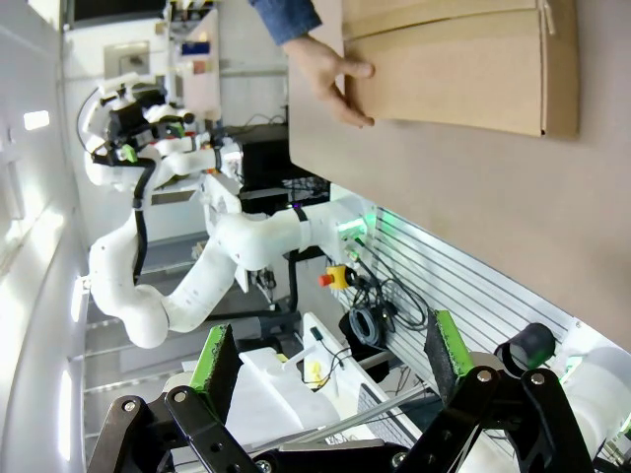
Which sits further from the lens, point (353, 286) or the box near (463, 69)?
My answer is point (353, 286).
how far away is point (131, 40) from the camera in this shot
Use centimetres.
That's 416.8 cm.
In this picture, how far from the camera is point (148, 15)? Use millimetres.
4122 mm, roughly.
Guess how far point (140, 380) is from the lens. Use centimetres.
It's roughly 342.1 cm from the lens.
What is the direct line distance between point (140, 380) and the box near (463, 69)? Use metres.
roughly 4.089 m
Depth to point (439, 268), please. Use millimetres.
787 mm or so.
